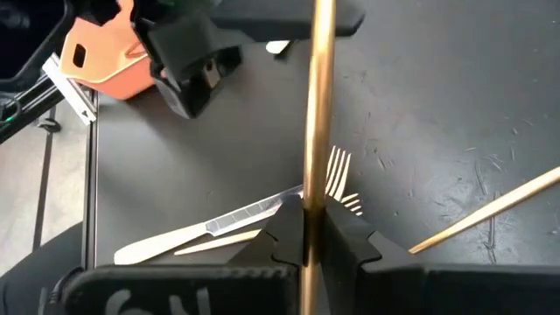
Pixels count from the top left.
[request] Okay, pixel 85,255 versus the gold shaft seen at 313,197: which one's closer to the camera?
Options: the gold shaft seen at 313,197 | pixel 85,255
[reply] the gold shaft seen at 313,197
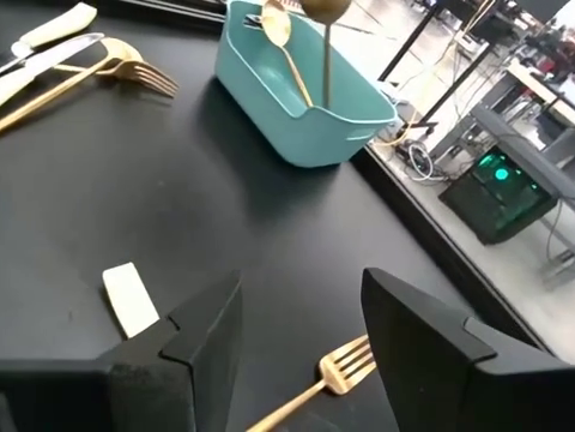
[request] Okay, the gold fork seen at 326,372 versus the handle seen at 326,66: which one's closer to the camera?
Options: the handle | the gold fork
[reply] the gold fork
